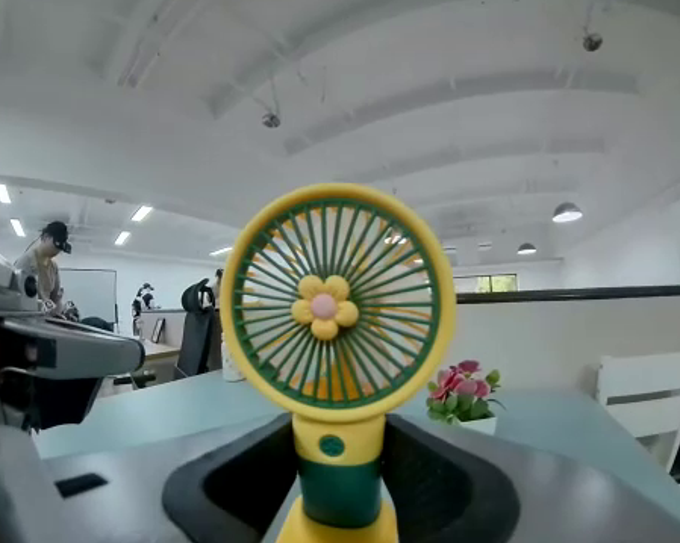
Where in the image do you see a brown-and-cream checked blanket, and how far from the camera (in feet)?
I can't tell, because I don't see any brown-and-cream checked blanket.

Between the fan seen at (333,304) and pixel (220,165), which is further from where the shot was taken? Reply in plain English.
As for pixel (220,165) and the fan seen at (333,304), the farther away is pixel (220,165).

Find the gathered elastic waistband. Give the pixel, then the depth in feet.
I can't answer that: there isn't a gathered elastic waistband in the photo.

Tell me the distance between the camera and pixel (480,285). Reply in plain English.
The depth at pixel (480,285) is 17.5 ft.

